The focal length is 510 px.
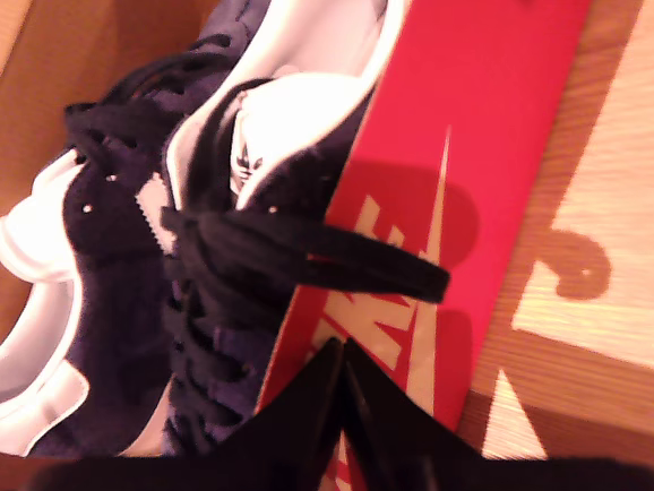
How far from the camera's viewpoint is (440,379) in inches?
6.49

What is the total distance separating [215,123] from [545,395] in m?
0.132

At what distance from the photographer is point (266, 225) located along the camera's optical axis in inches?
4.53

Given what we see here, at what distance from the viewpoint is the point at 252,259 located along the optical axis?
0.382ft

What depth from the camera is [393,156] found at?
0.129m

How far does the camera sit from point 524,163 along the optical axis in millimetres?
173

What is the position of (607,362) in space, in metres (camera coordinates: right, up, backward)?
(0.084, -0.035, -0.155)

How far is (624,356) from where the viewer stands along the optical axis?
152 millimetres

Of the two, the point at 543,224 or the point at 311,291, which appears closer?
the point at 311,291

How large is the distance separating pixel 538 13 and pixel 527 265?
0.082m

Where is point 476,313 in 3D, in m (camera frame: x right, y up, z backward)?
(0.051, -0.023, -0.173)

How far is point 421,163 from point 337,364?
2.29 inches

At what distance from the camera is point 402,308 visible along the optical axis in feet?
0.471

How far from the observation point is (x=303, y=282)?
11.4cm

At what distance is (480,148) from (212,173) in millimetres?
80

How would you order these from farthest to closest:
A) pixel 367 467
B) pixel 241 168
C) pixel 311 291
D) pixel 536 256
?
pixel 536 256 > pixel 241 168 > pixel 311 291 > pixel 367 467

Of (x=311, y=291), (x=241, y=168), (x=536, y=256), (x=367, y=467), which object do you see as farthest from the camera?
(x=536, y=256)

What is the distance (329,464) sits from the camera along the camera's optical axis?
10.6 centimetres

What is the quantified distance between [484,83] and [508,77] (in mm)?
13

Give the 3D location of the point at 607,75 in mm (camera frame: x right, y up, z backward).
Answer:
(97, 59, -178)

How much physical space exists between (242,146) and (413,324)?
0.233ft

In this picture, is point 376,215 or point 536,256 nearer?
point 376,215

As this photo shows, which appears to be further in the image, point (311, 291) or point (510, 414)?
point (510, 414)
